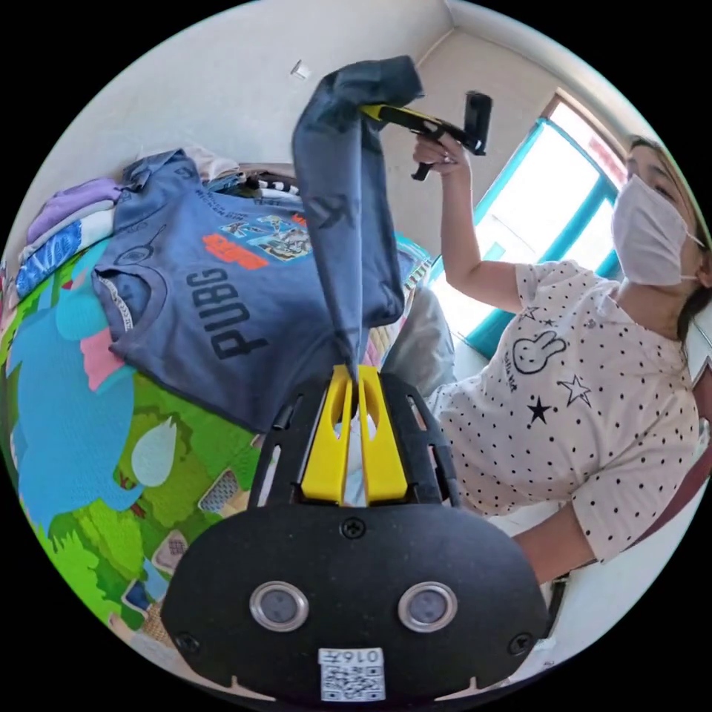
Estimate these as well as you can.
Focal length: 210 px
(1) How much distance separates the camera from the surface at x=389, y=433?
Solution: 8.0 centimetres or so.
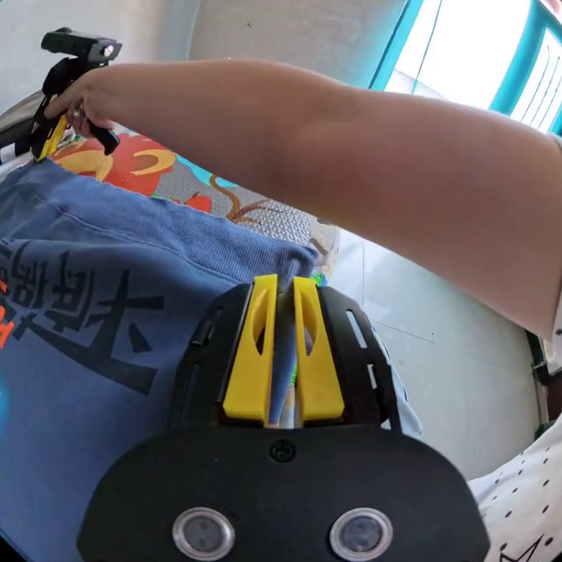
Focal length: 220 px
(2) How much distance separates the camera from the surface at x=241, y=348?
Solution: 8.1 centimetres or so.
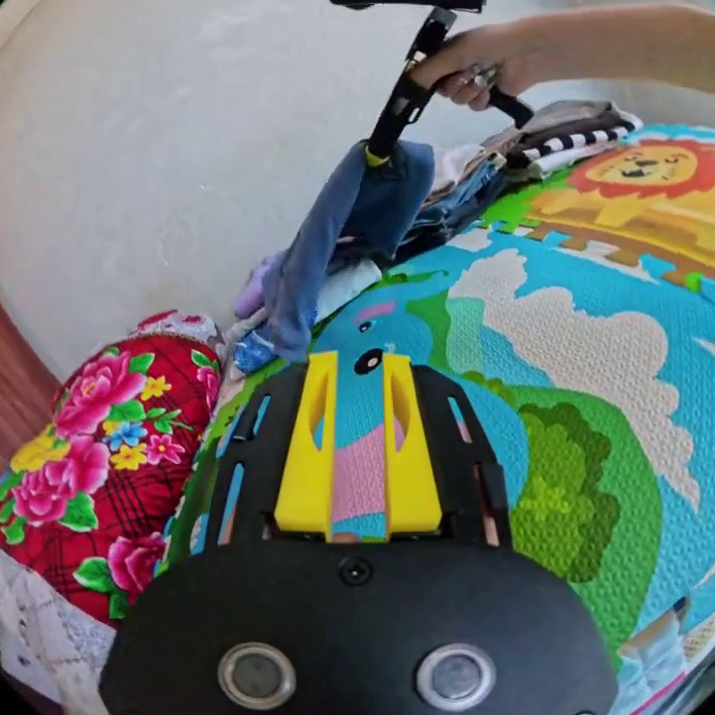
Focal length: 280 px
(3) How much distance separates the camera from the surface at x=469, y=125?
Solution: 76.8 centimetres or so.
